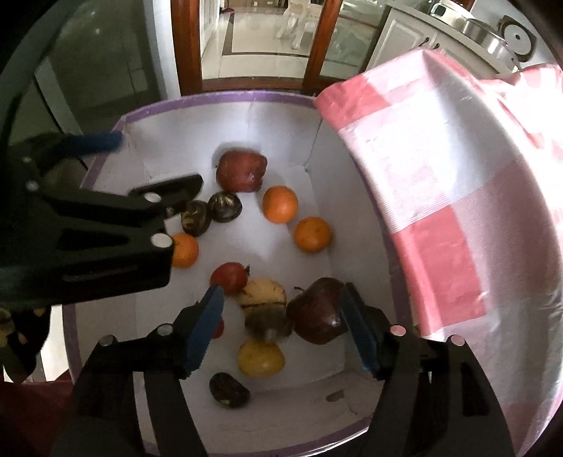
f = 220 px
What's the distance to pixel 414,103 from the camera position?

0.081 metres.

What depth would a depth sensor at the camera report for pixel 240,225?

0.254 metres.

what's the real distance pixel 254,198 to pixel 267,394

0.232 metres.

